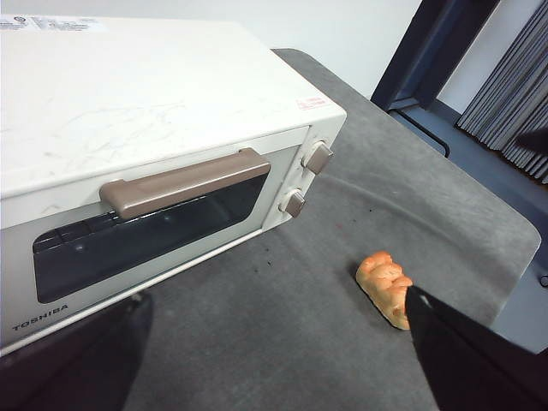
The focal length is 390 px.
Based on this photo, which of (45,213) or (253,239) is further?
(253,239)

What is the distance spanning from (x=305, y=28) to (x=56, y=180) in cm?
106.7

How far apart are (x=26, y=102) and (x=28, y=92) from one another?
1.2 cm

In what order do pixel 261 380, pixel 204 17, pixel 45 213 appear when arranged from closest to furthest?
pixel 45 213
pixel 261 380
pixel 204 17

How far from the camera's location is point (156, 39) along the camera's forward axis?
1.287ft

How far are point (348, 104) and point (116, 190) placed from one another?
81.0 centimetres

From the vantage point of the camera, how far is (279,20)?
1.046m

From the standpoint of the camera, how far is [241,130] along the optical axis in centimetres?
33.0

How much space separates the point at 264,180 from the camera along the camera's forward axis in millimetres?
416

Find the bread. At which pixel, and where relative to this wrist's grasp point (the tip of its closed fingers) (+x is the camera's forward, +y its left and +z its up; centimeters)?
(387, 288), offset (38.0, -13.7, -7.7)

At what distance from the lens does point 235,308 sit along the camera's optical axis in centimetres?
44.4

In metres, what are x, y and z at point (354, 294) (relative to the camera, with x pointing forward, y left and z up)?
(0.525, -0.099, -0.120)

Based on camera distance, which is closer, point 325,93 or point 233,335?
point 233,335

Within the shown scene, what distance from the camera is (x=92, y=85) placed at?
0.988 feet

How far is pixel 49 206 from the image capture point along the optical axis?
9.36 inches

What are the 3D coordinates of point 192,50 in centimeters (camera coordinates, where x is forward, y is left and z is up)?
(40.4, 9.1, 16.1)

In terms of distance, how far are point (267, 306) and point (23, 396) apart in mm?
403

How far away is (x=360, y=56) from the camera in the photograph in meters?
1.489
